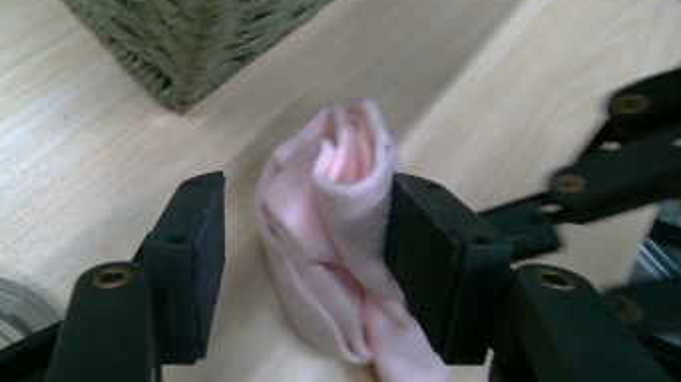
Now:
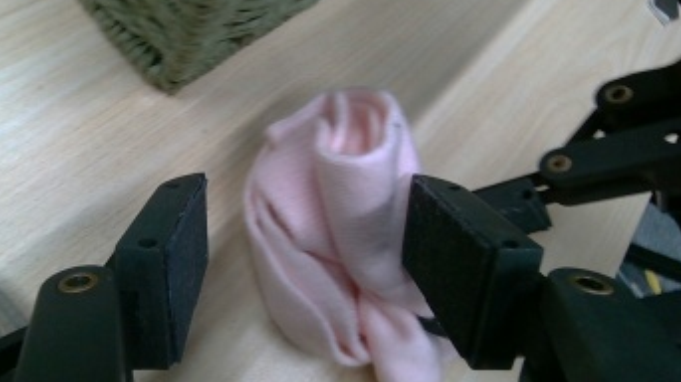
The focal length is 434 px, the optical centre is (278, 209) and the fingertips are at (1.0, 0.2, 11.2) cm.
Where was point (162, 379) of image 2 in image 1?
[188, 376]
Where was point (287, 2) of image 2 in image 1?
[284, 20]
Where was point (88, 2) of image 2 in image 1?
[104, 37]
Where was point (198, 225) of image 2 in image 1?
[219, 223]
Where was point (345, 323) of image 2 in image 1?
[350, 323]
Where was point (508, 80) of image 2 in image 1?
[512, 72]
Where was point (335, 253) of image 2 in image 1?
[338, 256]
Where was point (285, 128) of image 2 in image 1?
[289, 140]
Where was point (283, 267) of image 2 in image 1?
[295, 269]
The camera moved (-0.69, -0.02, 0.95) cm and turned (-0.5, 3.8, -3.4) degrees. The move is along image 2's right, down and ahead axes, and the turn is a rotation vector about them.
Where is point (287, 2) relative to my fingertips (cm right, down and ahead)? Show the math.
In image 1: (284, 20)
Lens distortion: small
Without the rotation = (284, 20) rotated by (0.5, -3.8, 3.4) degrees = (267, 15)
Shift in x = 267 − 287 = -20 px
Pixels from centre = 267 − 278 = -11 px
Depth = (focal length × move right − pixels from centre × move ahead) / shift = (434 × (-0.69) − (-11) × 0.95) / (-20) = (-299.46 − (-10.45)) / (-20) = -289.01 / (-20) = 14.5 cm
Right of the camera = (x − centre x) × depth / focal length = (287 − 278) × 14.5 / 434 = 0.3 cm
Down from the camera = (y − centre y) × depth / focal length = (2 − 209) × 14.5 / 434 = -6.9 cm
Offset = (right, down, depth) − fingertips = (0.3, -6.9, 14.5) − (1.0, 0.2, 11.2) = (-0.7, -7.1, 3.3) cm
Would the fingertips close on that exact spot? no
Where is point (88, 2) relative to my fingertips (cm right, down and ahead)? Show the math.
In image 1: (104, 37)
Lens distortion: small
Without the rotation = (104, 37) rotated by (0.5, -3.8, 3.4) degrees = (80, 16)
Shift in y = 16 − 2 = 14 px
Pixels from centre = 16 − 209 = -193 px
Depth = (focal length × move down − pixels from centre × move ahead) / shift = (434 × (-0.02) − (-193) × 0.95) / 14 = (-8.68 − (-183.35)) / 14 = 174.67 / 14 = 12.5 cm
Right of the camera = (x − centre x) × depth / focal length = (88 − 278) × 12.5 / 434 = -5.5 cm
Down from the camera = (y − centre y) × depth / focal length = (2 − 209) × 12.5 / 434 = -6.0 cm
Offset = (right, down, depth) − fingertips = (-5.5, -6.0, 12.5) − (1.0, 0.2, 11.2) = (-6.5, -6.2, 1.3) cm
Would the fingertips close on that exact spot? no
